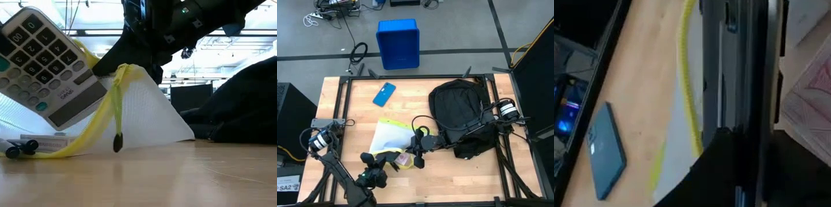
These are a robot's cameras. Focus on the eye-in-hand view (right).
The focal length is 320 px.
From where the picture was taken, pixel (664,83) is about 42.7 centimeters away.
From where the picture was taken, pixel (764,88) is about 8.6 centimeters away.
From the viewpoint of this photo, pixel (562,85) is 254.8 centimeters away.
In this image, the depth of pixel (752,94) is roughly 8.8 centimeters.
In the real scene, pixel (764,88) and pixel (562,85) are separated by 267.8 centimeters, point to point.
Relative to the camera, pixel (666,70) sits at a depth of 43.3 centimeters.
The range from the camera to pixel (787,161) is 7.6 centimeters.
